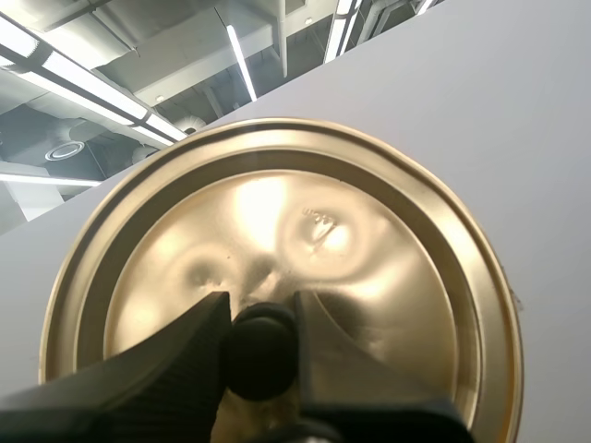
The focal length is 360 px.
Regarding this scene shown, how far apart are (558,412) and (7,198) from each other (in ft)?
5.744

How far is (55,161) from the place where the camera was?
163.2cm

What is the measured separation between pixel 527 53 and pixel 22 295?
0.520 metres

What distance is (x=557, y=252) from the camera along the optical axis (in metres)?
0.309

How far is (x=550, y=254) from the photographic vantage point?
30.8 cm

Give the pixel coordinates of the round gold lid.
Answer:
(295, 232)

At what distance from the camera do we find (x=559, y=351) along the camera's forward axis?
0.286 m

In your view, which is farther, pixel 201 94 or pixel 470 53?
pixel 201 94

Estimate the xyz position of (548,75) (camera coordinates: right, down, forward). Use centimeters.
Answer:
(24.1, -14.2, 34.8)

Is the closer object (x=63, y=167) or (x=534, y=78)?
(x=534, y=78)

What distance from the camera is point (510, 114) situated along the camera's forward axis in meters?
0.341

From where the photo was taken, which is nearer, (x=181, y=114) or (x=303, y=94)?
(x=303, y=94)

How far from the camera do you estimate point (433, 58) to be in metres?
0.358

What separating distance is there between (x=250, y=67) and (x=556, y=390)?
203.0 centimetres

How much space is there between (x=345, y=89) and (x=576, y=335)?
0.293 m

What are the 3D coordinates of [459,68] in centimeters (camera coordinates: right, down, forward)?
(15.6, -15.1, 35.4)

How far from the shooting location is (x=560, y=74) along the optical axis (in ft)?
1.138

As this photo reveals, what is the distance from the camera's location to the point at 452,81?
0.351 meters
